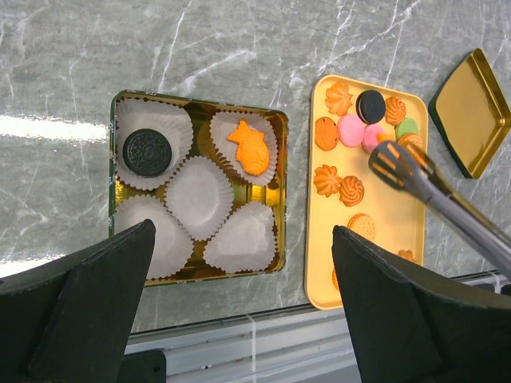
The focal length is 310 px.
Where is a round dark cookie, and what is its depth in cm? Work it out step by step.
Position in the image: (147, 152)
Edges: (123, 152), (172, 152)
Size in the image = 172 - 123 = 49 px
Actual size: about 4.5 cm
Distance = focal length * actual size / size in the image = 310 * 4.5 / 49 = 28.5 cm
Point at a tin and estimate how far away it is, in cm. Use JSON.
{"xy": [275, 199], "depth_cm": 35.3}
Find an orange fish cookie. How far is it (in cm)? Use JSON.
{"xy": [249, 147], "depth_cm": 34.5}
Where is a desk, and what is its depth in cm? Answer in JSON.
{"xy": [64, 48], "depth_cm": 28.4}
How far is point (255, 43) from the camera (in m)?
0.369
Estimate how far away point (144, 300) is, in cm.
32.0
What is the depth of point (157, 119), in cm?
30.6
